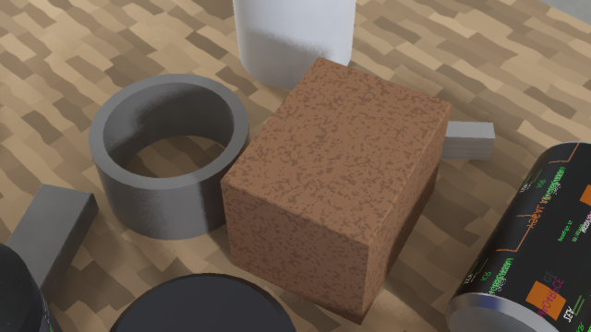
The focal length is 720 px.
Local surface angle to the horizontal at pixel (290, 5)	89°
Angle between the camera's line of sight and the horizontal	50°
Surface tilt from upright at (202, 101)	0°
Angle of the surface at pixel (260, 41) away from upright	1°
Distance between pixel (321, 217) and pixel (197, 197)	9.1 centimetres
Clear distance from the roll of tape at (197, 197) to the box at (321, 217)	1.7 centimetres
